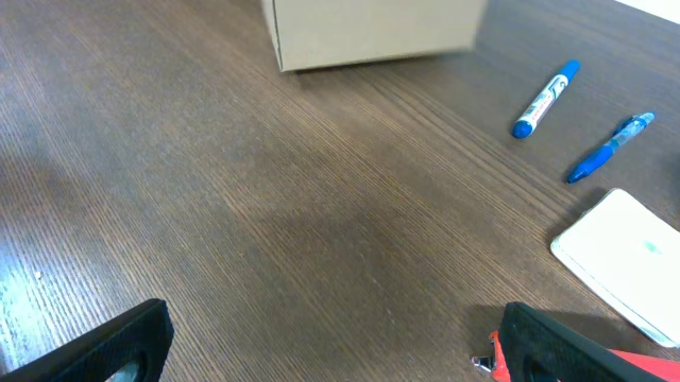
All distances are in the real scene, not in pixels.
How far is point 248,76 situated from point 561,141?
29.3 centimetres

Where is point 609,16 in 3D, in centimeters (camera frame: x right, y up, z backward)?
(35.8, 22.8, -44.8)

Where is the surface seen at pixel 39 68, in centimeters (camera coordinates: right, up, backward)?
(-28.4, 11.7, -32.7)

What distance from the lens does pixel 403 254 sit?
0.749ft

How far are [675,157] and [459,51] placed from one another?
21.8 cm

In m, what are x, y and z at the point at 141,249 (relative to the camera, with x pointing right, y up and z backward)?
(-0.126, -0.039, -0.221)

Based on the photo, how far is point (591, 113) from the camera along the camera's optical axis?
32.7 cm

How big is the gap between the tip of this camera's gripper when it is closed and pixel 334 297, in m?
0.118

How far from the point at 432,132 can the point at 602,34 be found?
0.304m

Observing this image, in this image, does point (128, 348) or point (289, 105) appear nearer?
point (128, 348)

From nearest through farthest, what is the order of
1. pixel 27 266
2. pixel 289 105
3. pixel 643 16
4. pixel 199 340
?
pixel 199 340
pixel 27 266
pixel 289 105
pixel 643 16

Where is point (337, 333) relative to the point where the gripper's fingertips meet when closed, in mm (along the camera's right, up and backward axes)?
(0, -47, -101)

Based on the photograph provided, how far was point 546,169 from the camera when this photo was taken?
0.919 ft

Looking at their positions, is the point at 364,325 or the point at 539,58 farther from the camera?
the point at 539,58

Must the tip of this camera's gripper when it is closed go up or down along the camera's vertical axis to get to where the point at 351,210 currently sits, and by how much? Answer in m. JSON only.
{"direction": "up", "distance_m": 0.020}

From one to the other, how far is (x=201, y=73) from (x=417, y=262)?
0.267 metres

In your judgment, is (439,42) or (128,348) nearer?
(128,348)

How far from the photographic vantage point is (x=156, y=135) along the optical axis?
0.924 ft

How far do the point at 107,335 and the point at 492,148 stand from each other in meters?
0.292

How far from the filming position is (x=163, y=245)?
223 millimetres

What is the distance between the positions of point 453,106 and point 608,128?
143 millimetres

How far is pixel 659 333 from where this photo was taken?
195 millimetres

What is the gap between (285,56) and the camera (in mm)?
302

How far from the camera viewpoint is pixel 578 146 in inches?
11.72

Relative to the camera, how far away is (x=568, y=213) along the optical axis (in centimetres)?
25.4

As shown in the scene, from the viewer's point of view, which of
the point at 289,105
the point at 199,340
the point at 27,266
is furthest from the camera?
the point at 289,105

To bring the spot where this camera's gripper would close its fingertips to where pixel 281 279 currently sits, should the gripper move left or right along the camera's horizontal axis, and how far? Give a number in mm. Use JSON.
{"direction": "left", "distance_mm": 34}
